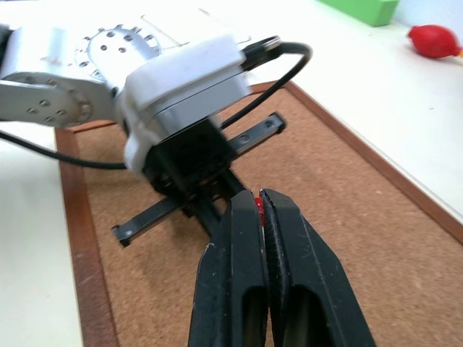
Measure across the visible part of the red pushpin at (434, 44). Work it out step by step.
Actual size: about 5.2 cm
Endpoints: (433, 25), (436, 58)
Size in the image = sqrt((436 - 433)^2 + (58 - 25)^2) = 33 px
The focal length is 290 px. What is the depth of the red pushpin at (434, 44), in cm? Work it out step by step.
Distance from the camera = focal length * actual size / size in the image = 290 * 5.2 / 33 = 45.7 cm
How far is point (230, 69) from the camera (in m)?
0.113
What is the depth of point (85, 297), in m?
0.176
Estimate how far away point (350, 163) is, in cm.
28.2
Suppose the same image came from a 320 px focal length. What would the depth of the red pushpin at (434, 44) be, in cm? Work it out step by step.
Distance from the camera = focal length * actual size / size in the image = 320 * 5.2 / 33 = 50.4 cm
